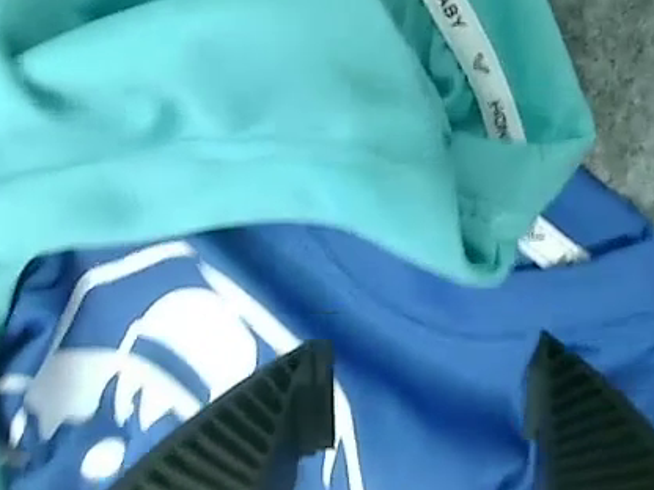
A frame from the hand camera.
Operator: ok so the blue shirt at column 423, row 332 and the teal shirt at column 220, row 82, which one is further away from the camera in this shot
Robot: Farther: the blue shirt
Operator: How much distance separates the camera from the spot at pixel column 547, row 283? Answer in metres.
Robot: The spot at pixel column 547, row 283 sits about 0.191 m away.
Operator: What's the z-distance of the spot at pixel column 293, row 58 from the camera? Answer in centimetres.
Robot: Close to 13.8 cm.
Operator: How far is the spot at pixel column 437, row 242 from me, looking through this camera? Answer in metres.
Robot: The depth is 0.146 m.
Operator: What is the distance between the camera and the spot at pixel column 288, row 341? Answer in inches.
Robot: Approximately 7.7 in.
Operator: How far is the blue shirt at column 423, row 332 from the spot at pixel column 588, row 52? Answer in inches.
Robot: Just about 3.4 in.
